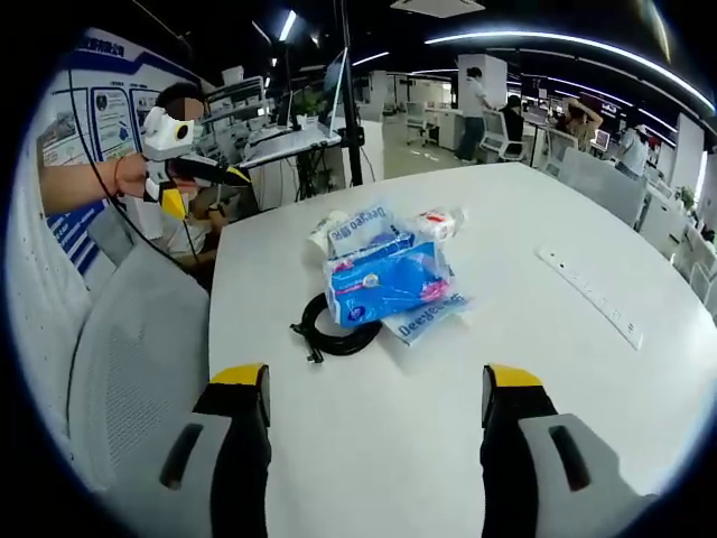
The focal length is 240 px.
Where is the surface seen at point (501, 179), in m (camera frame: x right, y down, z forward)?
(0.442, -0.277, 0.679)

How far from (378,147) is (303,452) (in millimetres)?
2187

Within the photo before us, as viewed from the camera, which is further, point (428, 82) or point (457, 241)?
point (428, 82)

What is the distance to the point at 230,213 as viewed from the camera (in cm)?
189.8

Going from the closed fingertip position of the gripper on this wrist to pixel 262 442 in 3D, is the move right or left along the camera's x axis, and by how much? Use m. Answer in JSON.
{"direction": "left", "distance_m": 0.053}

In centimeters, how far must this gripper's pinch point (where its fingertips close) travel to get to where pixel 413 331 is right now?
12.0

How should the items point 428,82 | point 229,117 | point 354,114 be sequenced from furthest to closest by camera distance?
point 428,82
point 229,117
point 354,114

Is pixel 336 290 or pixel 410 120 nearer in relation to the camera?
pixel 336 290

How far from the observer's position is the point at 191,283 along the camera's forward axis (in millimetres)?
321

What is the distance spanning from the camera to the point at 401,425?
0.633 feet

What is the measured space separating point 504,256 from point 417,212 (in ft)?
0.709

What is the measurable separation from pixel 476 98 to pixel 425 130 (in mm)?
1626

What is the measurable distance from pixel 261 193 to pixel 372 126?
3.684 ft

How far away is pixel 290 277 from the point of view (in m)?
0.373

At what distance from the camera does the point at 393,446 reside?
17.5cm

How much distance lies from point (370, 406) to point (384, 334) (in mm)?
94

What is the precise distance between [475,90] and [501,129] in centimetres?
95.1

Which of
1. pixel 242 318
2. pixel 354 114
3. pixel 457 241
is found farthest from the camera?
pixel 354 114

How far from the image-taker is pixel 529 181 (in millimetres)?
694

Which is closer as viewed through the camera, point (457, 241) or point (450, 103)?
point (457, 241)

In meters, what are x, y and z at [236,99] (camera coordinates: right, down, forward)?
(-2.819, -3.439, 3.517)

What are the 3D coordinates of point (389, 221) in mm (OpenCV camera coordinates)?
(29, -62, 358)

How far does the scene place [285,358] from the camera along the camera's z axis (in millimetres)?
259

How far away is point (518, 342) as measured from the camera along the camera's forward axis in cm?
24.8

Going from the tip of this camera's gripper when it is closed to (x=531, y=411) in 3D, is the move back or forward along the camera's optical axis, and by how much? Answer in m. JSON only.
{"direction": "back", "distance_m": 0.073}

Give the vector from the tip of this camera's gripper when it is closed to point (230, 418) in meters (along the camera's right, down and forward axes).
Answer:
(-0.060, -0.001, -0.070)

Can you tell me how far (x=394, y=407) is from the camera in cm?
20.9
